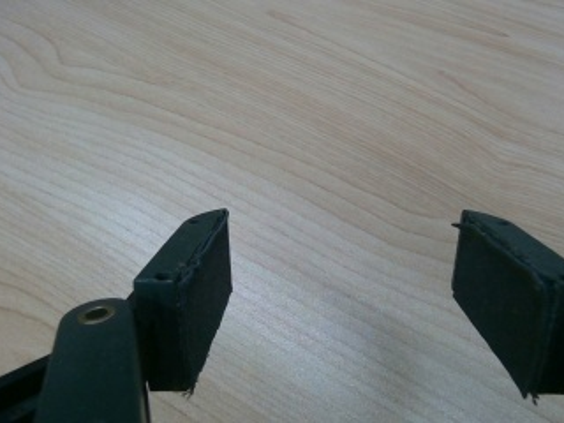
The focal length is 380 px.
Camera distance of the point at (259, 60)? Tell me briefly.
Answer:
Close to 223 millimeters.
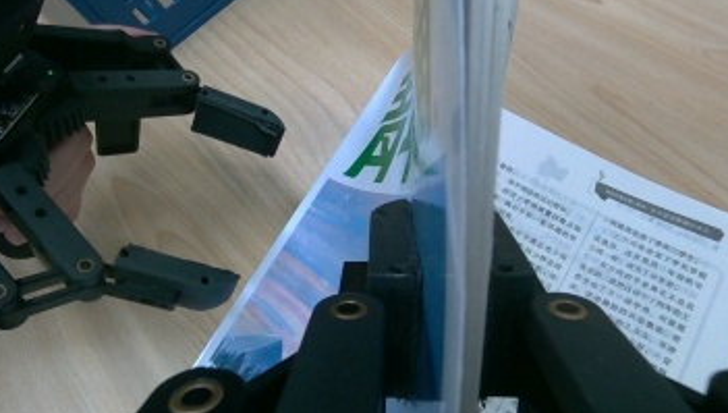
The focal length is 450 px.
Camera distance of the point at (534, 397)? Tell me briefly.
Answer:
Close to 70 millimeters.
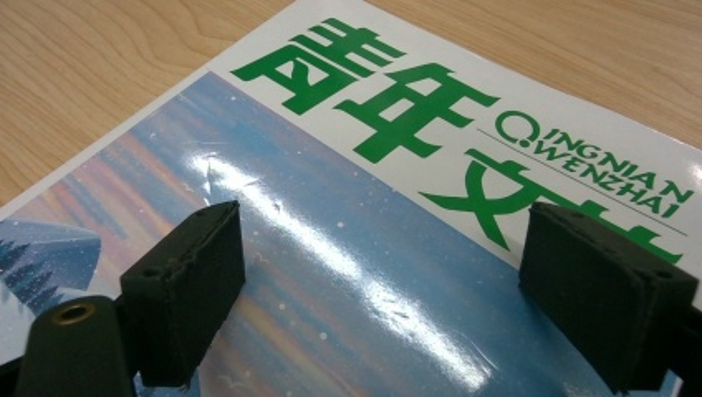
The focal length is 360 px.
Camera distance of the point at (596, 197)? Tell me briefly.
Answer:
Close to 112 millimeters.
